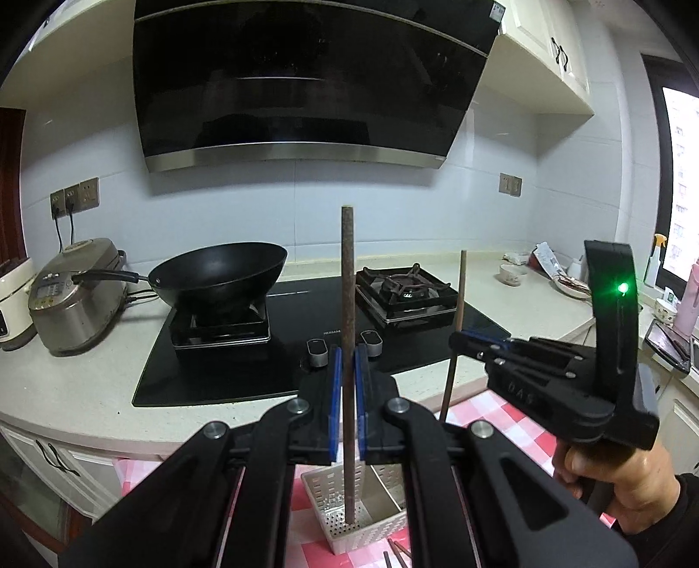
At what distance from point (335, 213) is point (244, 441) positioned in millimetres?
841

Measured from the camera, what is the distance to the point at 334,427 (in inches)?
2.82

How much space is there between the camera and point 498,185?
40.22 inches

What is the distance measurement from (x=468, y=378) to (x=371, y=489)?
276 mm

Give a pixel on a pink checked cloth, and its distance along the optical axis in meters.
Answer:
(503, 419), 0.439 meters

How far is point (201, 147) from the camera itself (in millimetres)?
547

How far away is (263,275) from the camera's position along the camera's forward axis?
45.6 centimetres

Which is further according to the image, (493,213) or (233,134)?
(493,213)

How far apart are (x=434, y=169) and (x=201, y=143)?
784 mm

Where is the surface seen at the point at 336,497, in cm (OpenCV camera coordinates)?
(-1.6, 27.0, 27.0)

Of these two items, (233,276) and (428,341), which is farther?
(233,276)

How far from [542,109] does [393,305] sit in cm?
129.9

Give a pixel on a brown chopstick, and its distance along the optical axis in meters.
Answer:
(347, 271), 0.116 meters

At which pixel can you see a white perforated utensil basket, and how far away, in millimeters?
[315, 490], 241 millimeters

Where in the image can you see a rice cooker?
(74, 297)

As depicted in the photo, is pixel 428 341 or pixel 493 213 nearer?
pixel 428 341

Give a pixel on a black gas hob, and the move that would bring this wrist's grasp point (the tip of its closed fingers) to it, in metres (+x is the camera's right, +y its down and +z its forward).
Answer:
(306,306), offset (-0.105, 0.012, 0.535)

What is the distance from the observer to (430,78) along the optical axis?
53.4 centimetres

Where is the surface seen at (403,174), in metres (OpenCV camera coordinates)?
(0.191, -0.394, 0.872)

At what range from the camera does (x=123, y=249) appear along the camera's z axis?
25.48 inches

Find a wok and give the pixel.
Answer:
(218, 275)

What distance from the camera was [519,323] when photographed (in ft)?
2.021

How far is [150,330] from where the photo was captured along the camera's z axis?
20.60 inches
